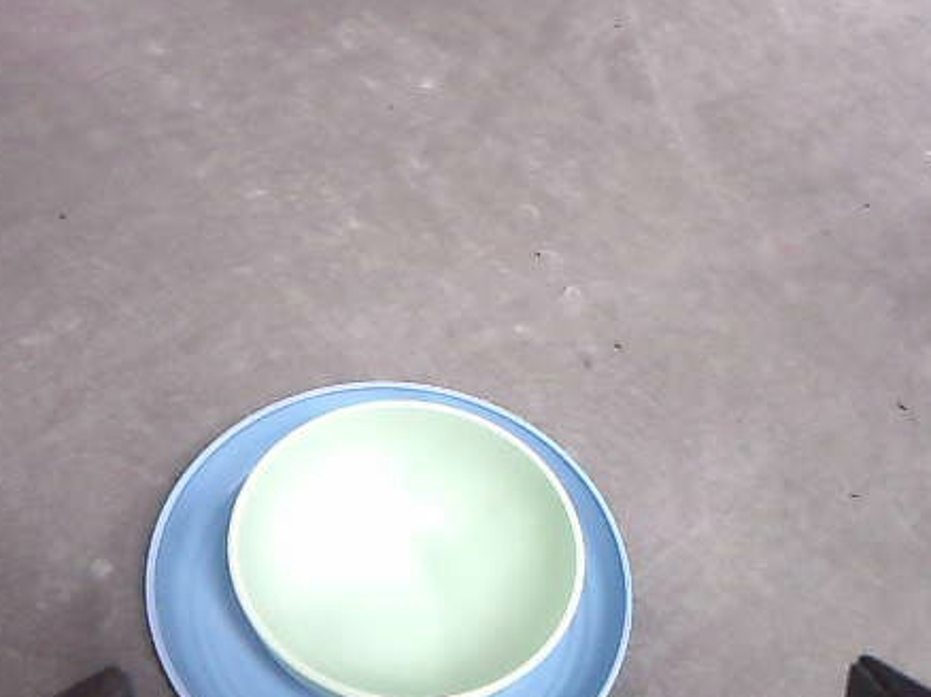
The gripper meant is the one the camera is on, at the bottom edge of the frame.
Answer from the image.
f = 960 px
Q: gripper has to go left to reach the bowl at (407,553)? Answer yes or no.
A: yes
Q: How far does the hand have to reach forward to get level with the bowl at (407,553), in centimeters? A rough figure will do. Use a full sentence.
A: For the fingertips to be even with the bowl at (407,553), the arm must advance 29 centimeters.
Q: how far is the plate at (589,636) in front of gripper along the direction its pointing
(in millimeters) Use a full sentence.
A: For the fingertips to be even with the plate at (589,636), the arm must advance 256 millimeters.
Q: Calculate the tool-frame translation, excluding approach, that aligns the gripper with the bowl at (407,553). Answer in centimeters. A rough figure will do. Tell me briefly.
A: Shift 4 centimeters left and 12 centimeters down.
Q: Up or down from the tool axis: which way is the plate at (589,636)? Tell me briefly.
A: Move the gripper down.
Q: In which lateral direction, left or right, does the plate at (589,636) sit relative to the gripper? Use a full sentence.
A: Aligning the TCP with the plate at (589,636) requires a shift to the right.
